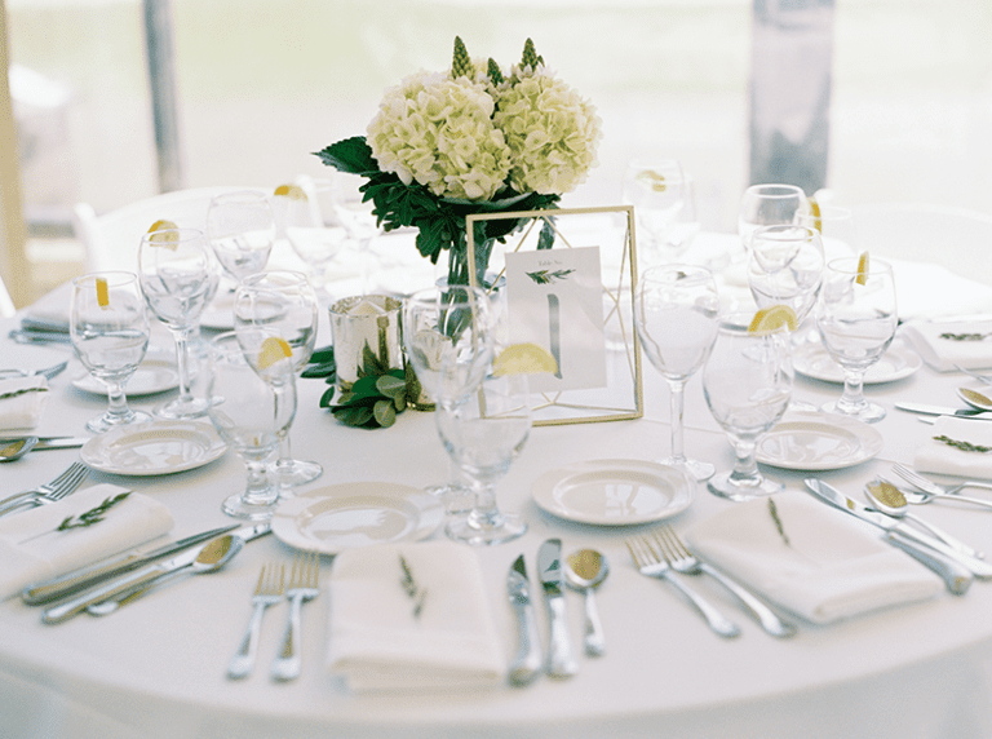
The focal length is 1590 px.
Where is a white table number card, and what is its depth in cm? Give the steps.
Location: (559, 313)
Opposite edges: (543, 249), (580, 389)
Apparent size = sqrt((580 - 543)**2 + (389 - 249)**2) = 145 px
Physical size ~ 15.7 cm
Depth = focal length * physical size / apparent size = 1590 * 15.7 / 145 = 172.2 cm
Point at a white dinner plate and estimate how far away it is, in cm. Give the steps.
Location: (357, 516)
Opposite edges: (273, 523), (443, 509)
Apparent size = sqrt((443 - 273)**2 + (523 - 509)**2) = 171 px
Physical size ~ 15.9 cm
Depth = focal length * physical size / apparent size = 1590 * 15.9 / 171 = 147.8 cm
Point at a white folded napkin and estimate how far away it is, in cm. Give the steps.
Location: (810, 558)
Opposite edges: (689, 530), (939, 592)
Apparent size = sqrt((939 - 689)**2 + (592 - 530)**2) = 258 px
Physical size ~ 21.9 cm
Depth = focal length * physical size / apparent size = 1590 * 21.9 / 258 = 135.0 cm
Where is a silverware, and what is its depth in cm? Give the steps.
Location: (109, 567)
Opposite edges: (23, 598), (235, 523)
Apparent size = sqrt((235 - 23)**2 + (598 - 523)**2) = 225 px
Physical size ~ 19.5 cm
Depth = focal length * physical size / apparent size = 1590 * 19.5 / 225 = 137.8 cm
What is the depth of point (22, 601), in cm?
136.2
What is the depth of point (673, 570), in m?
1.380
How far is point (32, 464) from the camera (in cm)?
164.1
